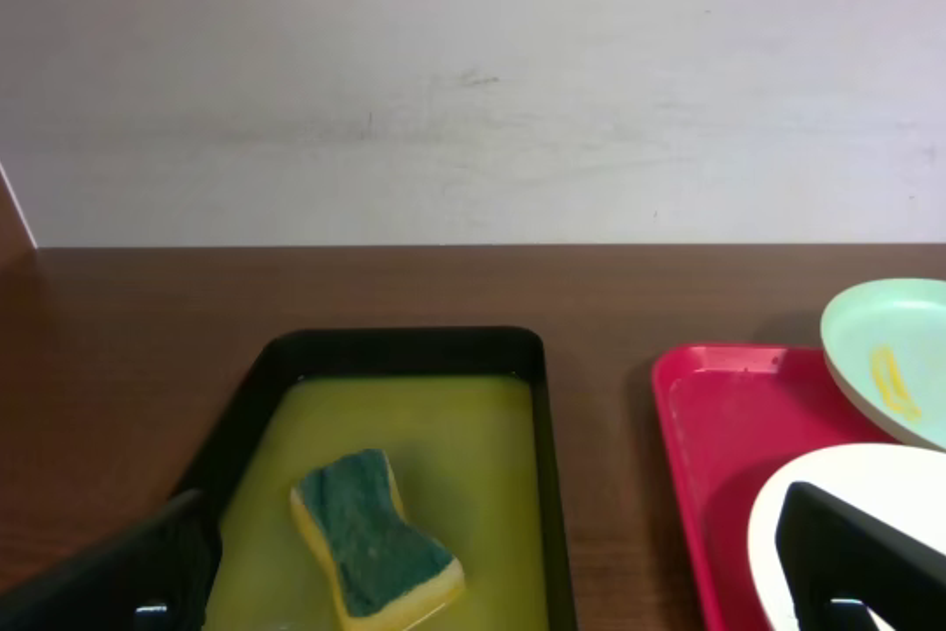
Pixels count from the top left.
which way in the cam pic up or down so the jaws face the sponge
Down
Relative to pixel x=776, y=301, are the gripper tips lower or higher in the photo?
Lower
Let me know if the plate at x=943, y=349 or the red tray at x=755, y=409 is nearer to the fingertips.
The red tray
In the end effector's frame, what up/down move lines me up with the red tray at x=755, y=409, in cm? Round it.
15 cm down
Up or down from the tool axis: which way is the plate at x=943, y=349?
Down
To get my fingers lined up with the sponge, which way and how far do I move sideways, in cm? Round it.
5 cm to the left
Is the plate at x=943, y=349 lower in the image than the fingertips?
No
